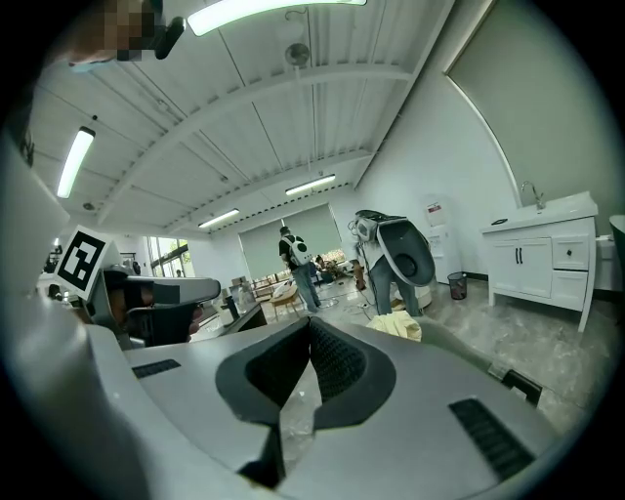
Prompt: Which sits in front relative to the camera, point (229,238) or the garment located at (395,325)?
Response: The garment located at (395,325) is the nearer one.

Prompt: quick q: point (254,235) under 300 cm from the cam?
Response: no

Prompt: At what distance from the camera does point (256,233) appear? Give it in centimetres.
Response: Roughly 433 cm.

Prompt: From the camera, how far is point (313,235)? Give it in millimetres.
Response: Point (313,235) sits about 4352 mm away.

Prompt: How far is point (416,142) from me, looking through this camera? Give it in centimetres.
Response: Looks like 166 cm.

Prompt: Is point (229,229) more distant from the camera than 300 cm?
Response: yes

